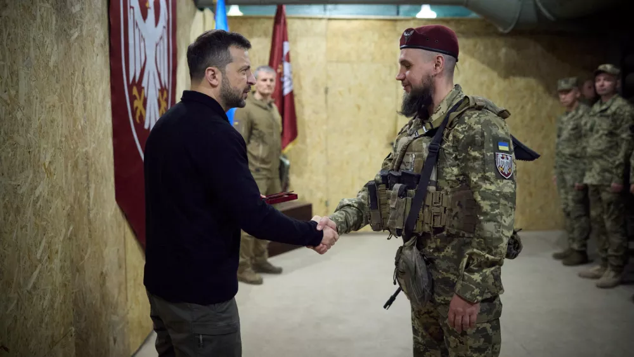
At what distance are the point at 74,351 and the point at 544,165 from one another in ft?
18.9

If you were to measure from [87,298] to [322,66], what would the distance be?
436 centimetres

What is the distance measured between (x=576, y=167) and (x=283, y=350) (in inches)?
138

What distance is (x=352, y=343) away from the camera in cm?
322

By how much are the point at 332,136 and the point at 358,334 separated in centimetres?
329

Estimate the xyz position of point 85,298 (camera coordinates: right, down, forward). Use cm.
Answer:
(-106, 55, 233)

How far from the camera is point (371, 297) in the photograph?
4.05 metres

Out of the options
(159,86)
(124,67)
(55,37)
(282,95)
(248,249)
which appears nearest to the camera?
(55,37)

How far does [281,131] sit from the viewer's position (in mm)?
5820

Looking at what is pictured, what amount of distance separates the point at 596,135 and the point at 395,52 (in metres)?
2.50

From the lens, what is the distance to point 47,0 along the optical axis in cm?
198

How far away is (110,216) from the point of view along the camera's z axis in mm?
2633

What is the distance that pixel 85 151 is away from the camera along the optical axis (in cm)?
235

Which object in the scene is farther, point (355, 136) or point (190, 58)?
point (355, 136)

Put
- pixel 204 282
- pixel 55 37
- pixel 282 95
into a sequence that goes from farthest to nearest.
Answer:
pixel 282 95 > pixel 55 37 > pixel 204 282

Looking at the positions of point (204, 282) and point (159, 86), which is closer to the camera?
point (204, 282)

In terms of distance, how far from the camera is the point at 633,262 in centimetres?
502

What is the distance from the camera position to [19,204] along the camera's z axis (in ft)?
5.79

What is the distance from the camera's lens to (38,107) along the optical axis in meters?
1.89

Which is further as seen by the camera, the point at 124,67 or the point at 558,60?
the point at 558,60

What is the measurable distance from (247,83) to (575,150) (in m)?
4.18

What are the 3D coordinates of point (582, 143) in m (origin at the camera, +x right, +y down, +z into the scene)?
(2.54, -0.34, 4.84)

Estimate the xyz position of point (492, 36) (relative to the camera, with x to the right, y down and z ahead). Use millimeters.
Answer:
(2147, -1729, 6176)
